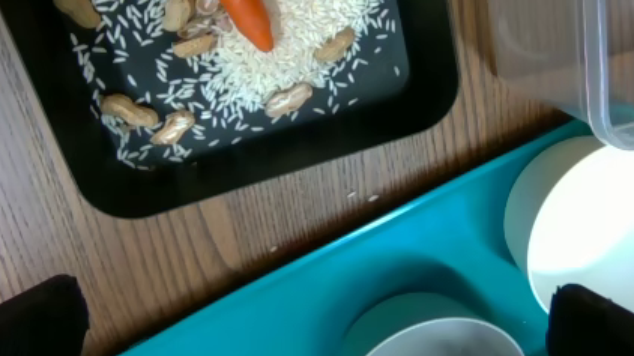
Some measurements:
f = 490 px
- Would a gripper nudging the black tray @ <131, 194> straight to the image's vertical midline push it right or left?
- Right.
- Which image direction, right or left, takes a centred tool toward the black tray @ <131, 194>?
- Left.
